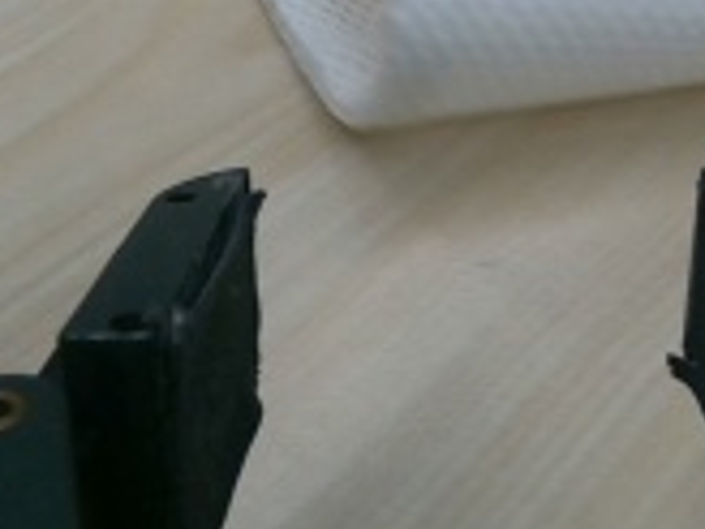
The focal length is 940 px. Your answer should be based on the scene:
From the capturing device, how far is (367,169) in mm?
181

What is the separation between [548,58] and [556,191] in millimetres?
27

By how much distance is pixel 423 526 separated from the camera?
145mm

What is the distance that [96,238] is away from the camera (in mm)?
169

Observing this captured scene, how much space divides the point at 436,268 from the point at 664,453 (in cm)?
5.0

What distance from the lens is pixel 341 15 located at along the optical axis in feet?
0.651

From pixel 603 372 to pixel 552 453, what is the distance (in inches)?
0.72

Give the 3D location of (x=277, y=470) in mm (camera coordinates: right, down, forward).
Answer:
(-11, 32, 148)

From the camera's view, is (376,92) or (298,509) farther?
(376,92)

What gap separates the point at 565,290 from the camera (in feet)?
0.556

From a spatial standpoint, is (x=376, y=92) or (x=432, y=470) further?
(x=376, y=92)

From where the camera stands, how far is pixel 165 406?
0.074 metres

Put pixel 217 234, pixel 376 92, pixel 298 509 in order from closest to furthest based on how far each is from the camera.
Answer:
pixel 217 234
pixel 298 509
pixel 376 92

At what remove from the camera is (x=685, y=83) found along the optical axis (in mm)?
189

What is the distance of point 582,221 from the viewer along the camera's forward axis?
0.178m

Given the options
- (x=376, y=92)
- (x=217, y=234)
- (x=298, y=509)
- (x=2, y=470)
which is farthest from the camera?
(x=376, y=92)

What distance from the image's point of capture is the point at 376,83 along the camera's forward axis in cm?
17.3

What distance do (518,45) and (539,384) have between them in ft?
0.202

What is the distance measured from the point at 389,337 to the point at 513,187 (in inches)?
1.66

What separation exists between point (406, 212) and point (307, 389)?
0.040 metres

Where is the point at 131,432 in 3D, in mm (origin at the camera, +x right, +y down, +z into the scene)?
(-17, 13, 74)

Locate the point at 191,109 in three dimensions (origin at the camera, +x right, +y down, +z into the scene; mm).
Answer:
(-32, -31, 187)

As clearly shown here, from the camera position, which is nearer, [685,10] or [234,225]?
[234,225]
